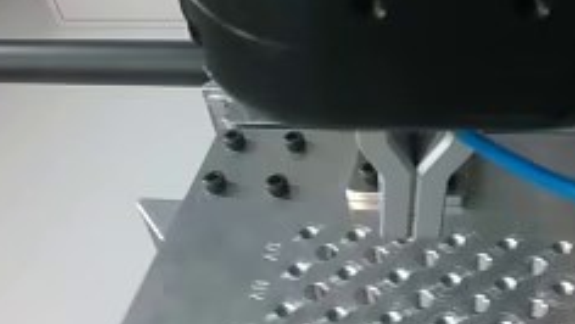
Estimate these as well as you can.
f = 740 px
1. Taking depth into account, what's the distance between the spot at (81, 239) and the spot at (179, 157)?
0.25 m
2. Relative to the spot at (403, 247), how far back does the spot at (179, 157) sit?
1.22 m
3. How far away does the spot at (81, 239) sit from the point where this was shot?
1.40 m
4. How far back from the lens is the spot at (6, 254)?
1.41 m
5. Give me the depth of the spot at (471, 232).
0.29 m
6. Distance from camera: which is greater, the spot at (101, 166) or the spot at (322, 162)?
the spot at (101, 166)
